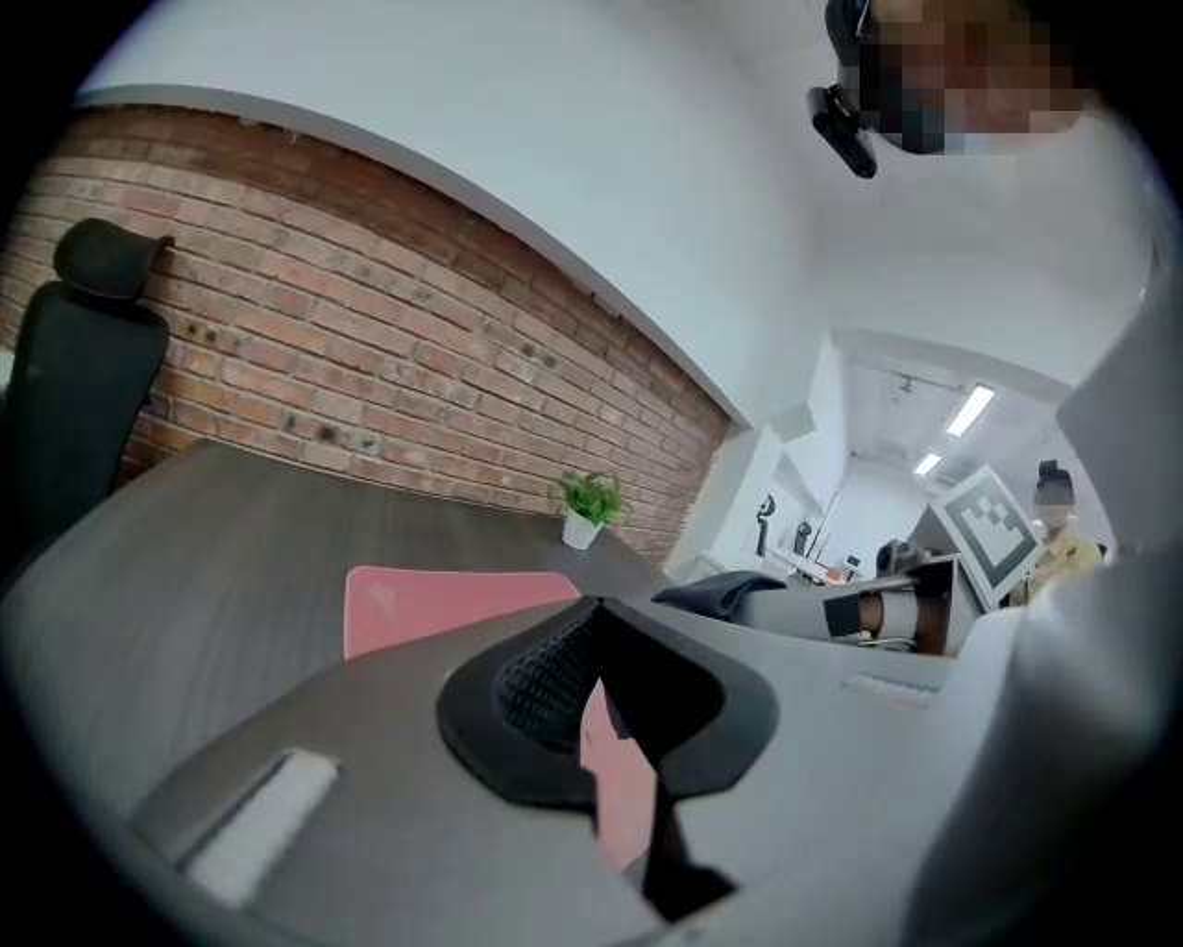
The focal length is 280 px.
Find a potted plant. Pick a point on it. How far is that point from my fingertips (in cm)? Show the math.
Where the fingertips would meet: pixel (613, 591), depth ≈ 11.0 cm
Potted plant: pixel (594, 502), depth ≈ 75.5 cm
Ahead = object depth - fingertip depth = 75.5 - 11.0 = 64.5 cm
Right of the fingertips ≈ -0.7 cm
Down from the fingertips ≈ 5.2 cm
Distance = √(ahead² + right² + down²) = √(64.5² + (-0.7)² + 5.2²) = 64.7 cm
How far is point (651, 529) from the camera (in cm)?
128.2
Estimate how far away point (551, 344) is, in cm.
73.0
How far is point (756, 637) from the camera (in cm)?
7.0
